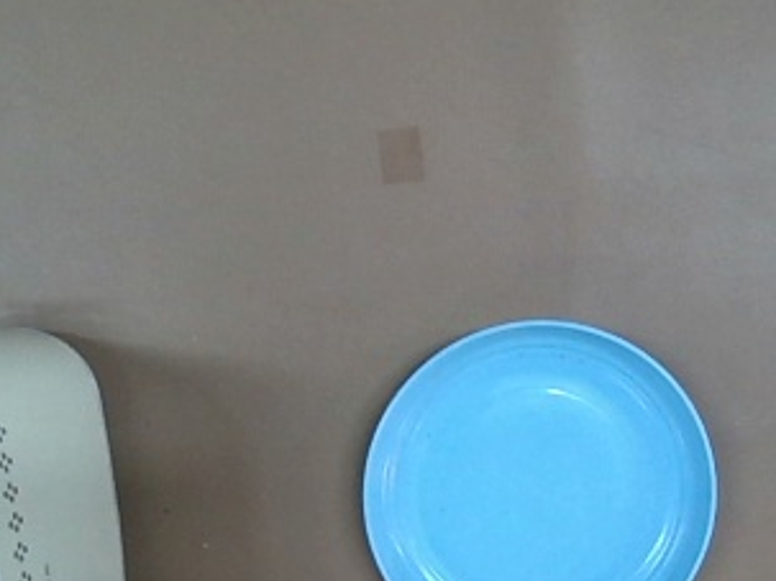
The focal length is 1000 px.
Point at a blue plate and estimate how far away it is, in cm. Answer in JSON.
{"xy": [541, 500], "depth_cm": 57.6}
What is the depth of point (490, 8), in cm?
54.4
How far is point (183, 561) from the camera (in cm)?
58.1
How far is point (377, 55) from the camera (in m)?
0.55
